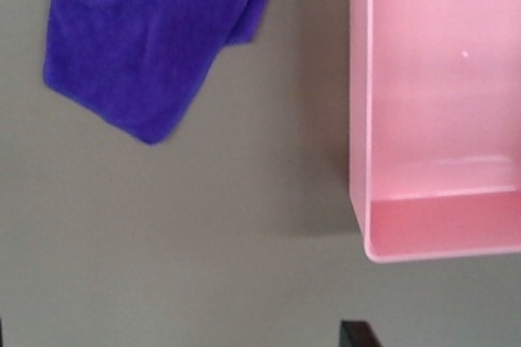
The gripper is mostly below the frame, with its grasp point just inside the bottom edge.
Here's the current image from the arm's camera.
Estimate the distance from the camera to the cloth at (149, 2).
~51.3 cm
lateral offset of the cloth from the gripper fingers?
4.4 cm to the left
